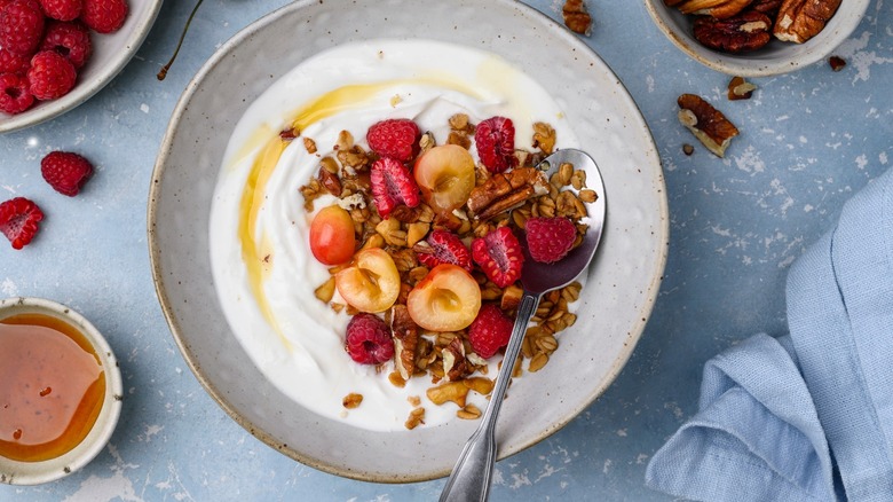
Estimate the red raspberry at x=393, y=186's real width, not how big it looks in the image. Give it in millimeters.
About 18 millimeters across.
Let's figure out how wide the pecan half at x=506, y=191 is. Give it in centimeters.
Somewhere near 1.6 centimeters.
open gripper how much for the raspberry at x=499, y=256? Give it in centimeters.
Around 1.9 centimeters, I'd say.
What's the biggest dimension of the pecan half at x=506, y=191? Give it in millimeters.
Approximately 35 millimeters.
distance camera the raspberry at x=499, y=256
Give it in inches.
19.5 inches.
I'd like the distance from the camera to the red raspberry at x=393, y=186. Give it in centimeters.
Somewhere near 50.2 centimeters.
